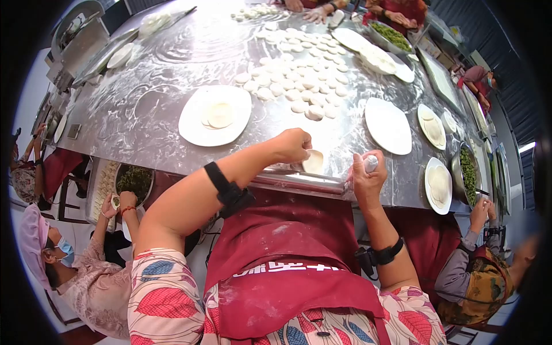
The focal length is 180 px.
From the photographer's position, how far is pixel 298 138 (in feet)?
1.03

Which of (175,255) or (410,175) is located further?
(410,175)

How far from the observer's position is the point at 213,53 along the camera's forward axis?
0.46 metres

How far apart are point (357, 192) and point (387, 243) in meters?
0.13

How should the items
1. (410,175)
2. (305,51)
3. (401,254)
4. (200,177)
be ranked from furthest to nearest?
(305,51) → (410,175) → (401,254) → (200,177)

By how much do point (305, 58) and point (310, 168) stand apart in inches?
14.92

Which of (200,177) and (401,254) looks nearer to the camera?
(200,177)

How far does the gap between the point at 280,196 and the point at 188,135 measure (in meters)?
0.27

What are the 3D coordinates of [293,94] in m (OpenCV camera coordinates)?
(0.039, -0.221, 0.432)

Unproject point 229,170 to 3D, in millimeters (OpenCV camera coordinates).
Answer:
(-73, -10, 251)

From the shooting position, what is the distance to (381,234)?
298mm

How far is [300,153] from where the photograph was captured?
32.6cm

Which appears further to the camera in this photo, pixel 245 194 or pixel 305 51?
pixel 305 51

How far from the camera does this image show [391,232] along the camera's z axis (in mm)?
295

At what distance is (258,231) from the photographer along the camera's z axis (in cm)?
38.0

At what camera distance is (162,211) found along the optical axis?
8.36 inches

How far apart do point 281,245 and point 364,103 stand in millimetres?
455

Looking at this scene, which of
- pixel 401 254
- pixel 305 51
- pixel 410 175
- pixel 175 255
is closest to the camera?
pixel 175 255

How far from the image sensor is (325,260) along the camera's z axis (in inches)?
12.06

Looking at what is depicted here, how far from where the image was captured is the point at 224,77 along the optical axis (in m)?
0.44

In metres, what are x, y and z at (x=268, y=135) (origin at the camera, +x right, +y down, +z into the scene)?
(-0.025, -0.100, 0.407)

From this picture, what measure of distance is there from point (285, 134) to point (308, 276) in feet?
0.79

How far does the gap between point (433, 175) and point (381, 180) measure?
0.35 m
